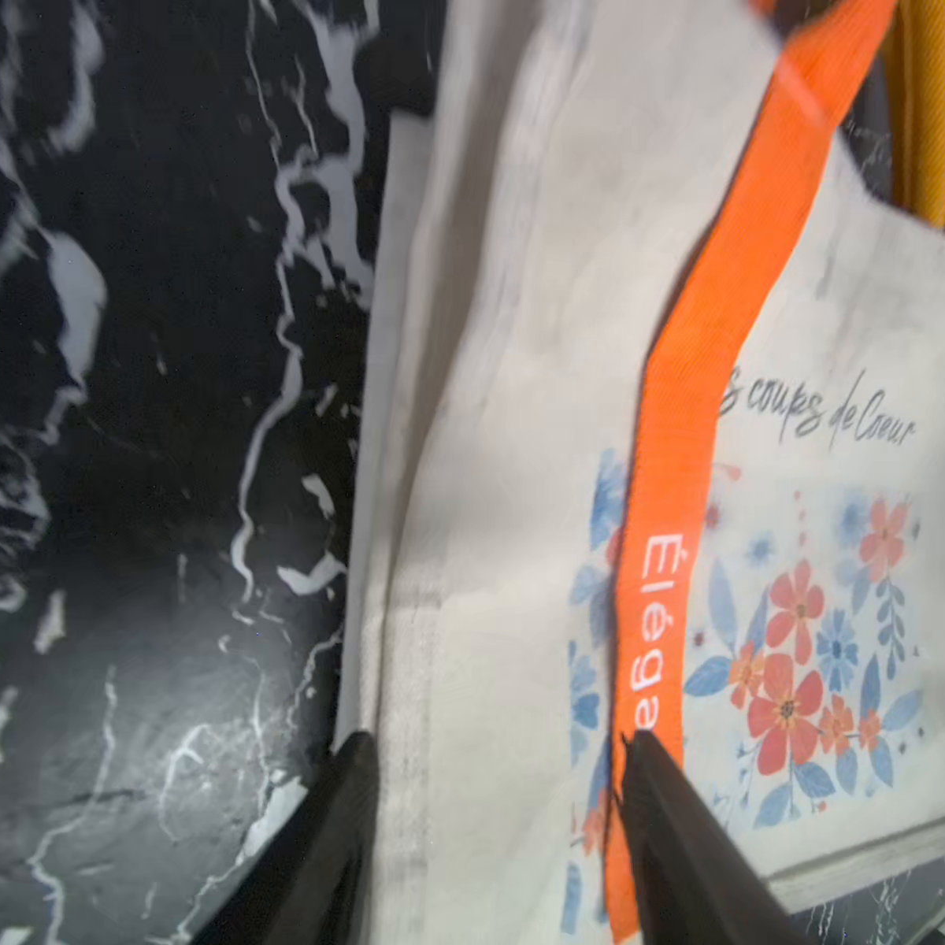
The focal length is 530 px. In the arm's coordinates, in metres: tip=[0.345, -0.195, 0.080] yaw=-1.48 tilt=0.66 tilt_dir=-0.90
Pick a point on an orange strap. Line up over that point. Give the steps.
Orange strap: pixel (691, 409)
Spot straight below the gripper: (418, 668)
Gap right in the picture ≈ 0.085 m
Gap up in the picture ≈ 0.056 m
Picture right, in the arm's axes = (cos(yaw), sin(yaw)) = (cos(-1.48), sin(-1.48)) = (0.091, -0.996)
Picture up, in the arm's axes = (-sin(yaw), cos(yaw)) = (0.996, 0.091)
Move = gap right × picture right + gap up × picture up = 0.085 × (0.091, -0.996) + 0.056 × (0.996, 0.091) = (0.064, -0.080) m
Goal = tip + move = (0.345, -0.195) + (0.064, -0.080) = (0.409, -0.275) m
Length of the move = √(0.064² + (-0.080)²) = 0.102 m
Lined up already (within 0.02 m)? 0.102 ≥ 0.02, so no
